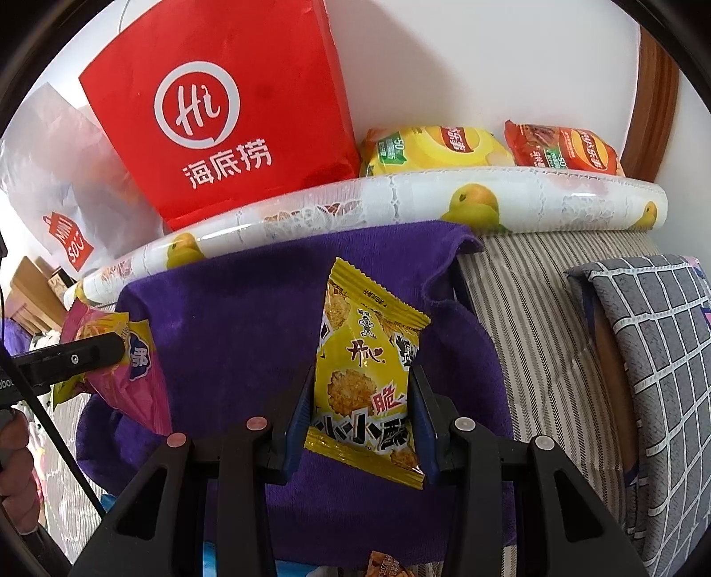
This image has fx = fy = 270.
**Question:** the spot at pixel 480,454 vs the yellow snack packet at 361,354, which is further away
[A] the yellow snack packet at 361,354
[B] the spot at pixel 480,454
**Answer:** [A]

**Question:** Would the spot at pixel 462,457 be farther from the viewpoint than the spot at pixel 274,213?
[A] No
[B] Yes
**Answer:** [A]

**Question:** Looking at this photo, what's the depth of the spot at pixel 252,195?
[A] 0.11 m
[B] 0.23 m
**Answer:** [B]

**Question:** Tell me if the spot at pixel 439,234 is beyond 0.4 m from the camera.
[A] No
[B] Yes
**Answer:** [A]

**Question:** Please tell me the depth of the spot at pixel 226,250 as seen from the camera.
[A] 0.33 m
[B] 0.13 m
[C] 0.21 m
**Answer:** [C]

**Question:** depth of the spot at pixel 474,217
[A] 0.04 m
[B] 0.02 m
[C] 0.09 m
[D] 0.19 m
**Answer:** [D]

**Question:** What distance is there between the spot at pixel 462,457 and the yellow snack packet at 361,354?
[A] 0.02 m
[B] 0.05 m
[C] 0.03 m
[D] 0.07 m
**Answer:** [B]

